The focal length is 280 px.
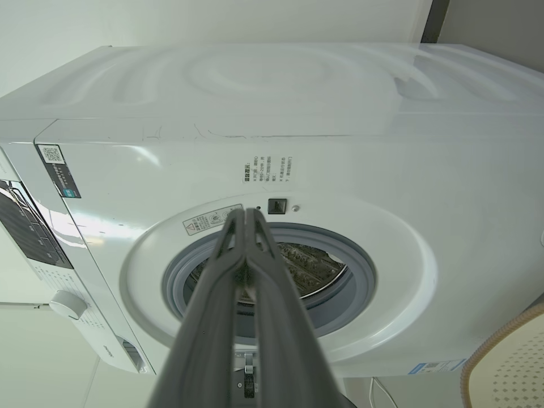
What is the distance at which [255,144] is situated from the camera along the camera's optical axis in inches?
10.28

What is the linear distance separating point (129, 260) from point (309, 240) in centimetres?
24.7

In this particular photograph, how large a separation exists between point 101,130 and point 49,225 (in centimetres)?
14.9

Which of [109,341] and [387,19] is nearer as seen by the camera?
[109,341]

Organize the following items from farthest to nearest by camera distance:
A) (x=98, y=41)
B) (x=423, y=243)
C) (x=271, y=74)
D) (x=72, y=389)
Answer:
1. (x=72, y=389)
2. (x=98, y=41)
3. (x=271, y=74)
4. (x=423, y=243)

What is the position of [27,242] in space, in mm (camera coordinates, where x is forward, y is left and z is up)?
(325, 319, -50)

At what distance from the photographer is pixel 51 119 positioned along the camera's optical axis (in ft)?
0.886

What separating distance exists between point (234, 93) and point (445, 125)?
237 mm

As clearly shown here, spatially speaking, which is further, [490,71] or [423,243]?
[490,71]

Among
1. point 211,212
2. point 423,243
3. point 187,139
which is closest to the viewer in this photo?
point 187,139

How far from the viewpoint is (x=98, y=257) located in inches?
13.65

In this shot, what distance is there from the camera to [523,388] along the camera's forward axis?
1.618 feet

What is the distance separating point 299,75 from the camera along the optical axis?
1.429 feet

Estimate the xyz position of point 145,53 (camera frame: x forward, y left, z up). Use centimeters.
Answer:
(54.2, 26.1, 31.2)

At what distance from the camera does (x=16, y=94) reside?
1.032ft

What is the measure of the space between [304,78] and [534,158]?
0.944 feet

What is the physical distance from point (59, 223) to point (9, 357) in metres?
1.267

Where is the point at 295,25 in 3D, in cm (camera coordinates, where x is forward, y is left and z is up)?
(72.9, -6.1, 47.1)

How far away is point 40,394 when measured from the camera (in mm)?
925

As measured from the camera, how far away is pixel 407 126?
0.942 feet

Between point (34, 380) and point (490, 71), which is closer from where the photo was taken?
point (490, 71)

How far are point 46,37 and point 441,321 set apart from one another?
1106mm

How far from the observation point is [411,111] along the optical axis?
0.319 meters
